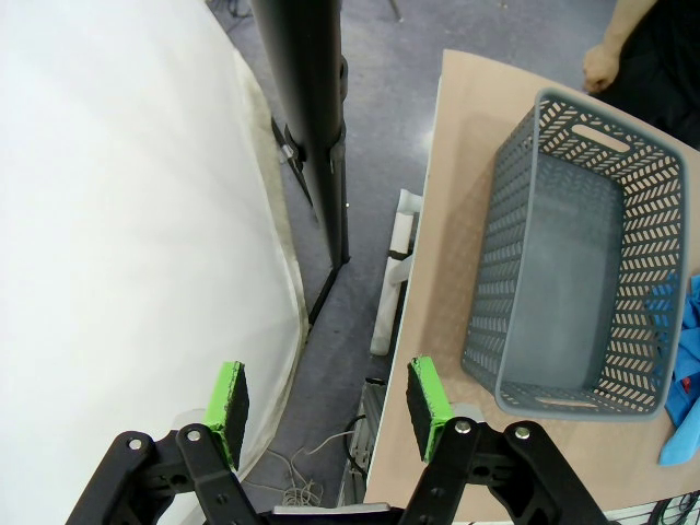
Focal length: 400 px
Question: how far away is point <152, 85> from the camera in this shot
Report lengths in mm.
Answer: Around 531 millimeters

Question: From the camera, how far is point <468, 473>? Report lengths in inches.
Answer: Around 3.3 inches

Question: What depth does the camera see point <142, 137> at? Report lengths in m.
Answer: Around 0.469 meters

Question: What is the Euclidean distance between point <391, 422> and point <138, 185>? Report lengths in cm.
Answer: Around 41.2 centimeters

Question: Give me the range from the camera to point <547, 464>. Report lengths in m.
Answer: Around 0.083 meters

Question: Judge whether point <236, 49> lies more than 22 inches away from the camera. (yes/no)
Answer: Yes

